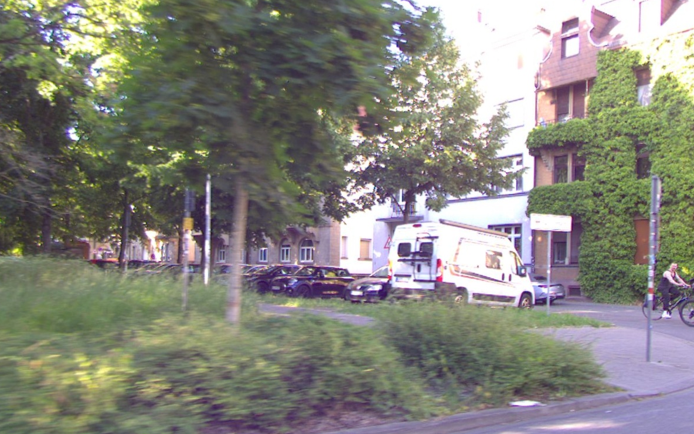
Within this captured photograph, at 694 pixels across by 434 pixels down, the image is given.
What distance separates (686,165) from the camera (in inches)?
1002

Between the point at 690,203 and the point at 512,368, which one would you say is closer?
the point at 512,368

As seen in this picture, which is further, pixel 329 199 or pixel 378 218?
pixel 378 218

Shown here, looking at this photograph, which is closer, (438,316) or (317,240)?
(438,316)

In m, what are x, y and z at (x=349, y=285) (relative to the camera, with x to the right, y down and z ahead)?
(0.05, 2.18, 19.03)

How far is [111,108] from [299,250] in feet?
137

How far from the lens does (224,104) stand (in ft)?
15.7

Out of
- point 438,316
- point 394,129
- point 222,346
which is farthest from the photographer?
point 438,316

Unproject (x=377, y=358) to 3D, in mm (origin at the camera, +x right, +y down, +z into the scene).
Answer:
(291, 1307, 5503)

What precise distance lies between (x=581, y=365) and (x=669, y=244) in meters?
21.3

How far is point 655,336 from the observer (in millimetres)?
12693

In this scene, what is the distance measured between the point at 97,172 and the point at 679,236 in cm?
2752

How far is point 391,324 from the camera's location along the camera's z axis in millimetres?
7678

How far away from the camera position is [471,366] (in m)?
6.64

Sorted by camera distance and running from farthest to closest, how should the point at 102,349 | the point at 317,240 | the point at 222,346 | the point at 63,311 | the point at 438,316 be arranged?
the point at 317,240
the point at 63,311
the point at 438,316
the point at 102,349
the point at 222,346

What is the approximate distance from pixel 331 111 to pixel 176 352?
95.2 inches

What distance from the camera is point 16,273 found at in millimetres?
11298

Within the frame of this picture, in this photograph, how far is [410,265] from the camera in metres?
16.6

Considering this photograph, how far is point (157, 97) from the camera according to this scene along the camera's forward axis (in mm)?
4548

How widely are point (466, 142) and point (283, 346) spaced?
17678 millimetres

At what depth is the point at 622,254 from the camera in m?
27.0

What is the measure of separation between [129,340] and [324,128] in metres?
2.82

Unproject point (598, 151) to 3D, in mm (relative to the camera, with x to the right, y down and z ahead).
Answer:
(11839, -2953, 27988)
